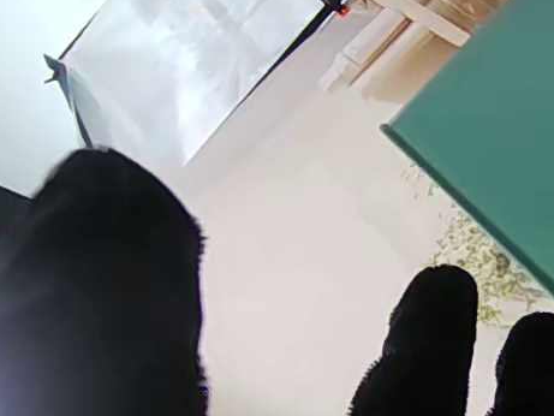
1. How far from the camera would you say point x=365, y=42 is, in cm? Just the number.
109.7
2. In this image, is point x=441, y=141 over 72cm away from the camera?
nope
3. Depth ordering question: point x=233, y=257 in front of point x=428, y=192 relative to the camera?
nope
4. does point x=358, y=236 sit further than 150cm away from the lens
nope
